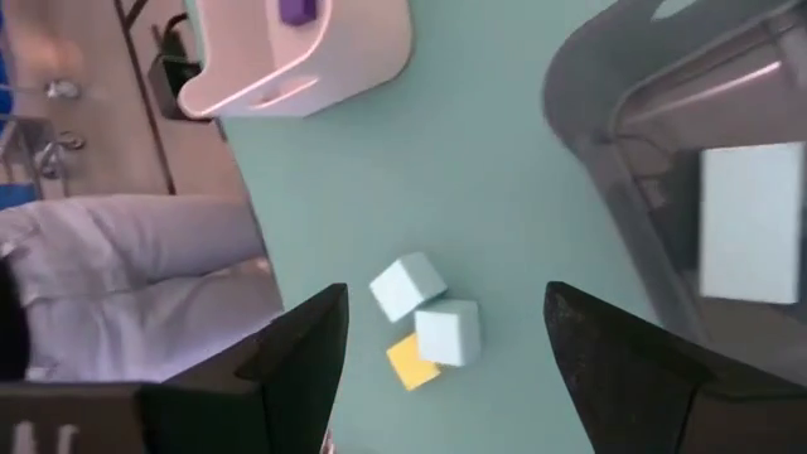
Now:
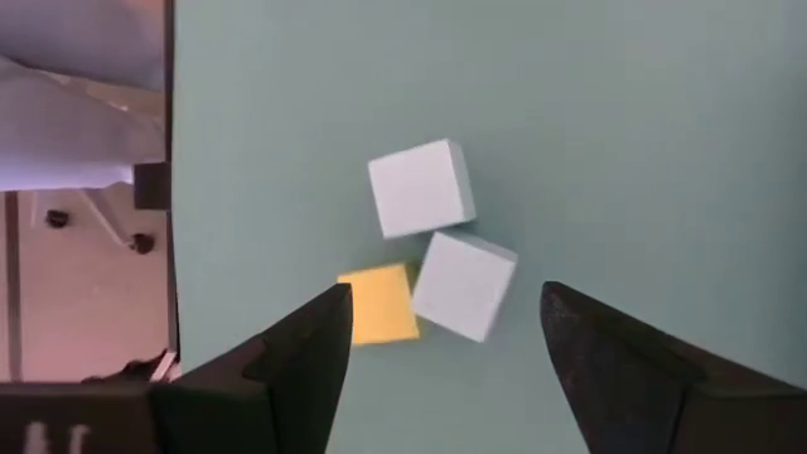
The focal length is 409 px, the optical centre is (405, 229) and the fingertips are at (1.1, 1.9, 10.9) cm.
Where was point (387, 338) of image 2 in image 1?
[422, 382]
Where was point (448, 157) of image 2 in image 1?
[401, 265]
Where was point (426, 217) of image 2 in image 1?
[406, 304]
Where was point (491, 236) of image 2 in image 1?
[461, 295]
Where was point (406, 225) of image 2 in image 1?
[400, 311]
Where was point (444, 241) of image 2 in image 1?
[421, 314]
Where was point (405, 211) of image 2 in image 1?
[398, 303]
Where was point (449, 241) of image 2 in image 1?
[423, 313]
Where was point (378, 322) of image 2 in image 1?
[413, 373]
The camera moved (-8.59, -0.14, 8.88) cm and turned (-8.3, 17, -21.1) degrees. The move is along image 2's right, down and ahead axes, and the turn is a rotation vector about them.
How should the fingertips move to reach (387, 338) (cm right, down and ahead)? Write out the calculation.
Match in image 1: (422, 382)
Lens distortion: small
Without the rotation = (422, 382) rotated by (8.3, -17, 21.1) degrees = (256, 298)
Parallax in x = 256 - 387 = -131 px
Pixels from centre = 256 - 405 = -149 px
Depth = (focal length · move right - pixels from centre · move ahead) / parallax = (409 · (-8.59) - (-149) · 8.88) / (-131) = (-3513.31 - (-1323.12)) / (-131) = -2190.19 / (-131) = 16.7 cm
Right of the camera = (x - centre x) · depth / focal length = (387 - 405) · 16.7 / 409 = -0.7 cm
Down from the camera = (y - centre y) · depth / focal length = (338 - 229) · 16.7 / 409 = 4.5 cm
Offset = (right, down, depth) - fingertips = (-0.7, 4.5, 16.7) - (1.1, 1.9, 10.9) = (-1.8, 2.6, 5.8) cm
Between the fingers? no
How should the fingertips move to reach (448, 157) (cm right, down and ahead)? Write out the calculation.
Match in image 1: (401, 265)
Lens distortion: small
Without the rotation = (401, 265) rotated by (8.3, -17, 21.1) degrees = (276, 180)
Parallax in x = 276 - 448 = -172 px
Pixels from centre = 276 - 405 = -129 px
Depth = (focal length · move right - pixels from centre · move ahead) / parallax = (409 · (-8.59) - (-129) · 8.88) / (-172) = (-3513.31 - (-1145.52)) / (-172) = -2367.79 / (-172) = 13.8 cm
Right of the camera = (x - centre x) · depth / focal length = (448 - 405) · 13.8 / 409 = 1.5 cm
Down from the camera = (y - centre y) · depth / focal length = (157 - 229) · 13.8 / 409 = -2.4 cm
Offset = (right, down, depth) - fingertips = (1.5, -2.4, 13.8) - (1.1, 1.9, 10.9) = (0.4, -4.3, 2.9) cm
Between the fingers? no
